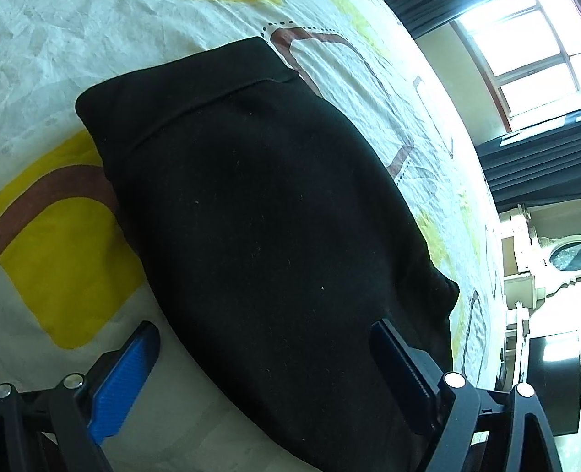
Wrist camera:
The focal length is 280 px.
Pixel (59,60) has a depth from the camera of 88 mm.
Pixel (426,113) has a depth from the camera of 551 mm.
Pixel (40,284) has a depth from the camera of 76 mm.
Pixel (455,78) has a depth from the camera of 2126 mm.
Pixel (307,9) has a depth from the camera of 297 mm.
